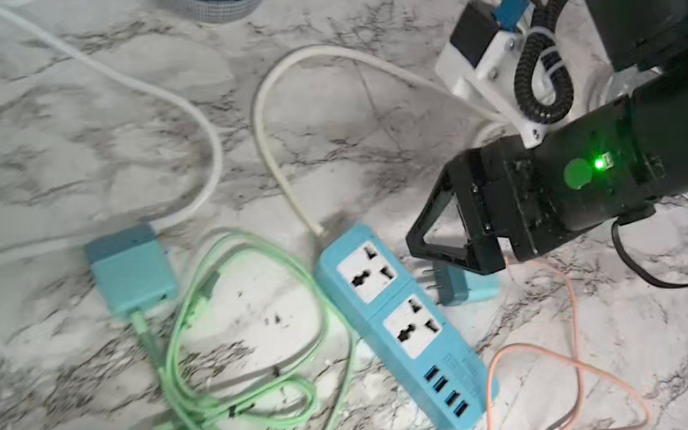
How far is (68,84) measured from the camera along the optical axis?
361mm

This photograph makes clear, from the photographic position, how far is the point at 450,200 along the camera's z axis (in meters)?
0.300

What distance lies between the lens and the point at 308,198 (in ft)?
1.223

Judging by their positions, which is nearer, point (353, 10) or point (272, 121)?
point (272, 121)

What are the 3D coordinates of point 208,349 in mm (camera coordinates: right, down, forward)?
(-88, 85, 314)

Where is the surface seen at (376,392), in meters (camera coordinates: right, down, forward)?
(0.025, 0.121, 0.327)

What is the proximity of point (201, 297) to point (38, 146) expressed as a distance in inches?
5.56

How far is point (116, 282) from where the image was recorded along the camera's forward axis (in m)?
0.294

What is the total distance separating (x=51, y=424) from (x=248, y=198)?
0.588ft

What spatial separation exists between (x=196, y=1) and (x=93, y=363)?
25.4 cm

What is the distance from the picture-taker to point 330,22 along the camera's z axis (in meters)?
0.444

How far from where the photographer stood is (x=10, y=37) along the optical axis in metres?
0.366

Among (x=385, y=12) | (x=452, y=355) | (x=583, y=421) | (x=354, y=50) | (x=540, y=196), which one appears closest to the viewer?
(x=540, y=196)

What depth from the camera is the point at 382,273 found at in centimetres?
33.1

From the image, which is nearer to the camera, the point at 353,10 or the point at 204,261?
the point at 204,261

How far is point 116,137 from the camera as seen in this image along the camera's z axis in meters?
0.355

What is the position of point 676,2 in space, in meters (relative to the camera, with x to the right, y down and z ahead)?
(0.132, -0.078, 0.185)

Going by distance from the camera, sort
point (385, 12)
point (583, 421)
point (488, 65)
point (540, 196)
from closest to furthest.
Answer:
point (540, 196)
point (488, 65)
point (583, 421)
point (385, 12)

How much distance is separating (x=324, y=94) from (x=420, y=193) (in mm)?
112

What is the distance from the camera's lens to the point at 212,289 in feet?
1.073

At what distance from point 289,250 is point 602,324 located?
0.931 feet

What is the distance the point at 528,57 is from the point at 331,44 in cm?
21.8

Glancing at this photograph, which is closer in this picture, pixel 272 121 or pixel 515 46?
pixel 515 46
